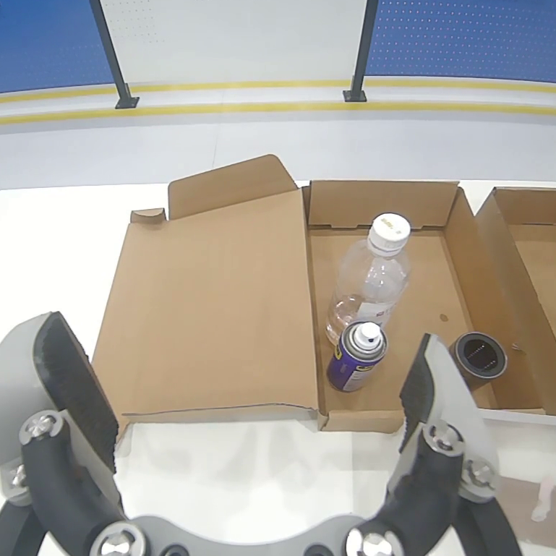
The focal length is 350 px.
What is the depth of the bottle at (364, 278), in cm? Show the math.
Real size ≈ 5.9 cm
Endpoints: (339, 272), (403, 289)
Apparent size = √((403 - 339)² + (289 - 272)²) = 66 px
Depth = focal length · real size / apparent size = 350 · 5.9 / 66 = 31.3 cm
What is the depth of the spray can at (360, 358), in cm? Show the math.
Real size ≈ 3.9 cm
Endpoints: (336, 345), (374, 366)
Apparent size = √((374 - 336)² + (366 - 345)²) = 43 px
Depth = focal length · real size / apparent size = 350 · 3.9 / 43 = 31.7 cm
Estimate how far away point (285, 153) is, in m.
1.898
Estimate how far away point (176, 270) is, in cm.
47.0
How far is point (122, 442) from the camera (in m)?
0.381
